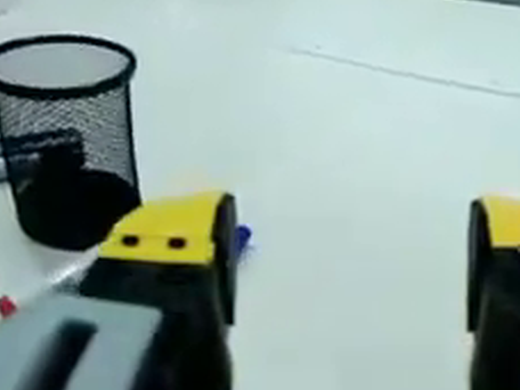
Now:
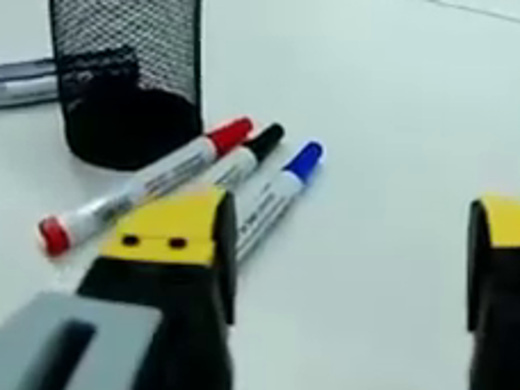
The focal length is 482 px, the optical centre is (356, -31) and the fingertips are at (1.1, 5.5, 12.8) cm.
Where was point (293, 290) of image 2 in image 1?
[253, 346]
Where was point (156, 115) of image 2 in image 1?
[98, 196]
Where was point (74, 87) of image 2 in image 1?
[24, 168]
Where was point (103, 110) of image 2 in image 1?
[48, 196]
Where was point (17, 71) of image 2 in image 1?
out of view
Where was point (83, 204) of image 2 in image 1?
[34, 282]
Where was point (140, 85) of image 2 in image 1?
[85, 165]
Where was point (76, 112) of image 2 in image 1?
[26, 193]
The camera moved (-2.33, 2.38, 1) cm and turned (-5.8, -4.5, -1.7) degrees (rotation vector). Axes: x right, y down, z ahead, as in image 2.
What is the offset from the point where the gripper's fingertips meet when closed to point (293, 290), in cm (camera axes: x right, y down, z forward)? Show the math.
Same point in image 1: (253, 346)
Lens distortion: too large to triangulate
Estimated depth ≈ 15.1 cm
Right of the camera ≈ -2.4 cm
Down from the camera ≈ 12.1 cm
Offset = (right, down, depth) - fingertips = (-2.4, 12.1, 15.1) - (1.1, 5.5, 12.8) = (-3.5, 6.6, 2.3) cm
Between the fingers? no
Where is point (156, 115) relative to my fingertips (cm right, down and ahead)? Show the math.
Same point in image 1: (98, 196)
Lens distortion: too large to triangulate
Estimated depth ≈ 20.9 cm
Right of the camera ≈ -9.6 cm
Down from the camera ≈ 7.0 cm
Offset = (right, down, depth) - fingertips = (-9.6, 7.0, 20.9) - (1.1, 5.5, 12.8) = (-10.7, 1.5, 8.1) cm
Between the fingers? no
